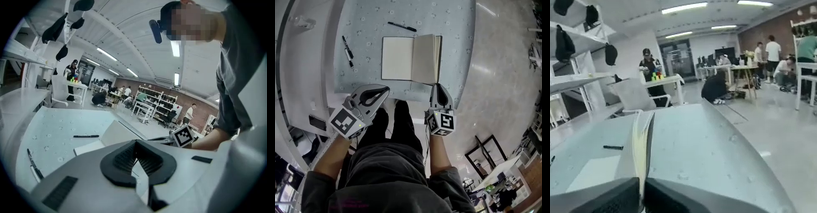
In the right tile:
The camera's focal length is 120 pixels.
Operator: Please tell me the depth of the spot at [561, 40] as seen from the camera.
A: 22.5 cm
B: 10.5 cm
C: 103.3 cm
D: 48.3 cm
Robot: D
Operator: Need depth of the spot at [726, 125] from the camera.
A: 36.5 cm
B: 73.6 cm
C: 148.4 cm
Robot: A
Operator: How far away from the viewer does the spot at [664, 47] sit?
A: 519.3 cm
B: 753.4 cm
Robot: A
Operator: What's nearer the camera in this picture, the spot at [739, 104] or the spot at [586, 93]?
A: the spot at [739, 104]
B: the spot at [586, 93]
Robot: B
Operator: I'm checking: the spot at [578, 150] further than 20 cm from the camera?
A: No
B: Yes
Robot: B
Operator: Does the spot at [597, 14] sit beyond the 60 cm mark from the camera?
A: No
B: Yes
Robot: B
